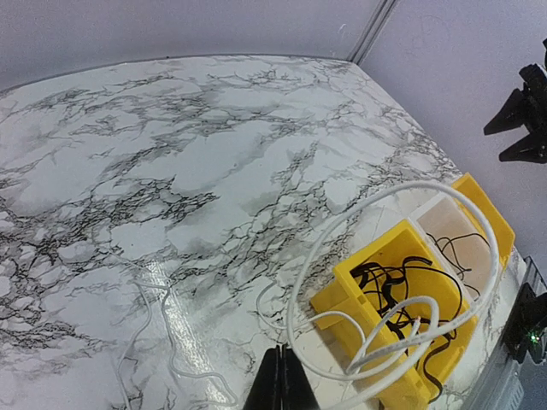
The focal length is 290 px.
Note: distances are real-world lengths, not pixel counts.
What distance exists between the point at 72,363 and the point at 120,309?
68 millimetres

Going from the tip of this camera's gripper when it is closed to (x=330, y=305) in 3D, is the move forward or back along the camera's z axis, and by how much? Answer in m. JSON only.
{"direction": "forward", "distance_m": 0.161}

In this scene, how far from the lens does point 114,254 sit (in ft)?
0.80

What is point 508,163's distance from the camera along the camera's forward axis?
518mm

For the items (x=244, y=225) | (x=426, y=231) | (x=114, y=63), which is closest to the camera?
(x=244, y=225)

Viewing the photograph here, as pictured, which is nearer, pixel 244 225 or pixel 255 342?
pixel 255 342

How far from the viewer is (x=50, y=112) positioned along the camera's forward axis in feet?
0.99

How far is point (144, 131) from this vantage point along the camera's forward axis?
33.8cm

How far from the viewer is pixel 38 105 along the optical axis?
30.0 cm

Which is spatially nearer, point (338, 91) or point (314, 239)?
point (314, 239)

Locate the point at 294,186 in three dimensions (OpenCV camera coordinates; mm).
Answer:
(20, -31, 367)

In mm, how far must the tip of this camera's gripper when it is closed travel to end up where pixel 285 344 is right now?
174

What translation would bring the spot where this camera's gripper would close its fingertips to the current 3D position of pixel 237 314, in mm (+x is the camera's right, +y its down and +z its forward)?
(-39, 43, 160)

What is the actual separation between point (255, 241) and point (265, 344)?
109mm

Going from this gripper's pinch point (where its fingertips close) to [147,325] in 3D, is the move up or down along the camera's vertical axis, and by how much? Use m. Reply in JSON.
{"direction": "down", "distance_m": 0.046}

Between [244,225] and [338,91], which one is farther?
[338,91]

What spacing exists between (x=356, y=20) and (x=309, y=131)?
455mm

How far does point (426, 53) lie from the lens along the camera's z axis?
596 millimetres

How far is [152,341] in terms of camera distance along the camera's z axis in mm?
213

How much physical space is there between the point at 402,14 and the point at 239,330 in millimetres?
816

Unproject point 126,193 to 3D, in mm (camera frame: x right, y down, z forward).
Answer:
(-165, -19, 282)

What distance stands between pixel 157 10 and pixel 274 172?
359mm

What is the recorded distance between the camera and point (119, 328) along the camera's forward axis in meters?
0.21

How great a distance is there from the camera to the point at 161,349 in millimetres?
212

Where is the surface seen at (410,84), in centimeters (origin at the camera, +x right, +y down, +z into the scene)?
(35.2, -33.6, 66.7)

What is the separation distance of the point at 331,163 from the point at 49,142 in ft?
1.29

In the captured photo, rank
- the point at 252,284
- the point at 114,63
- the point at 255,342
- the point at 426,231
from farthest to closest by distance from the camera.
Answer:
the point at 114,63 > the point at 426,231 > the point at 252,284 > the point at 255,342
